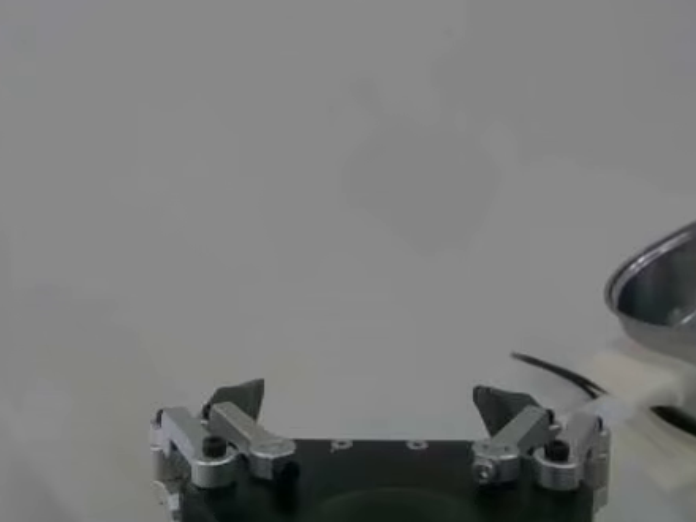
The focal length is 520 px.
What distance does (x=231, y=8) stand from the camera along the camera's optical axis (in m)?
0.598

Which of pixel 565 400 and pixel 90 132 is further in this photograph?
pixel 565 400

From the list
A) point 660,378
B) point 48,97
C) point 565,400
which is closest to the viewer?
point 660,378

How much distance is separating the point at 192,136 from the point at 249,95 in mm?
82

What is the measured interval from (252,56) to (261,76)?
26 mm

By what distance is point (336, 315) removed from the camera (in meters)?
0.639

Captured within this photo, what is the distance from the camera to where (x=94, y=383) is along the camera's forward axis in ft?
2.048

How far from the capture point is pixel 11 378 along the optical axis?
617mm

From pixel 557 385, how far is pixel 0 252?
70.5cm

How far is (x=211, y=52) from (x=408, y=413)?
498mm

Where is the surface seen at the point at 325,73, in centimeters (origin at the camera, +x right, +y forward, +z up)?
(-2.7, 61.0, 21.9)

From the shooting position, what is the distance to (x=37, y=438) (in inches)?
24.65

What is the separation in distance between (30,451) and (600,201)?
76.9 cm

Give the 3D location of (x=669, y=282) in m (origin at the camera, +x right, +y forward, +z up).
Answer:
(0.273, 0.441, -0.018)

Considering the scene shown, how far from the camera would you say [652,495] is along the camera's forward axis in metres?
0.501

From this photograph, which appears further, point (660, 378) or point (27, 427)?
point (27, 427)

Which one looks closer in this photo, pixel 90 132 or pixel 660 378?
pixel 660 378

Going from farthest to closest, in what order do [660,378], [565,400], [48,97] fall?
[565,400], [48,97], [660,378]

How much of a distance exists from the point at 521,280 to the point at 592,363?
0.971 feet

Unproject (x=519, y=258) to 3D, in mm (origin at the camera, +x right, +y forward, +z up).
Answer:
(214, 650, 3)

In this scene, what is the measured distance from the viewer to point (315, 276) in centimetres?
63.2

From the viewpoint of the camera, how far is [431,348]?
2.144ft

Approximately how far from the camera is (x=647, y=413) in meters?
0.368
